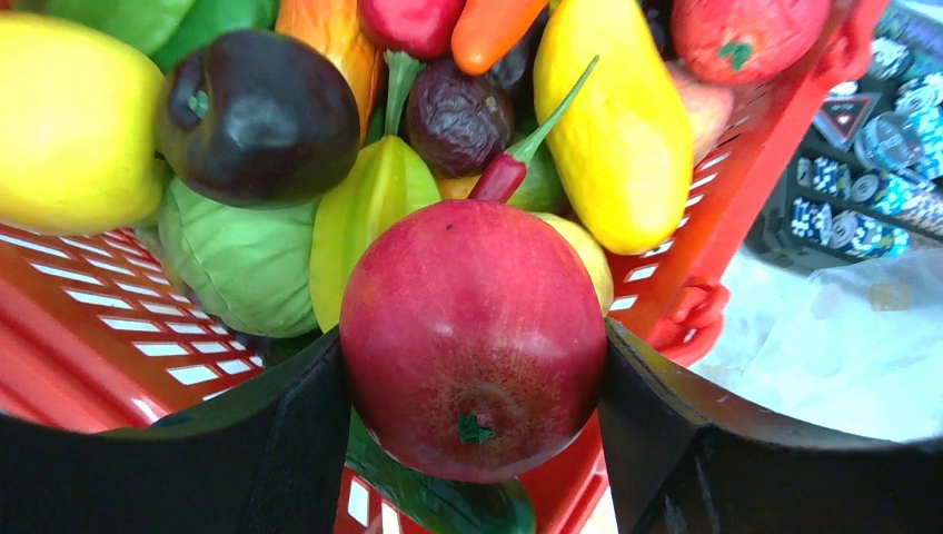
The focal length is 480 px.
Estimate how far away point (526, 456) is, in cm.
11.3
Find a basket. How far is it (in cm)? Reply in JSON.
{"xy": [119, 356], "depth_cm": 14.7}
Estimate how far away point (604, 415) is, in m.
0.13
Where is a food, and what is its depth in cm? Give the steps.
Position in the image: (257, 117)
Edges: (157, 119), (358, 119)
Size in the image = 358 - 157 = 201 px
True size ≈ 6.4 cm
Depth = focal length · true size / size in the image = 480 · 6.4 / 201 = 15.3 cm
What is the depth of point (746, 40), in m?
0.20
